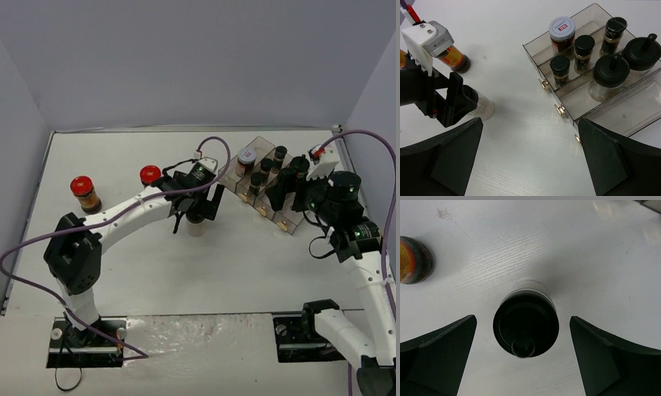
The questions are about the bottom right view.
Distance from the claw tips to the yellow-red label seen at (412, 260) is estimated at 16.1 cm.
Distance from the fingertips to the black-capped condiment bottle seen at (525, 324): 1.4 cm.
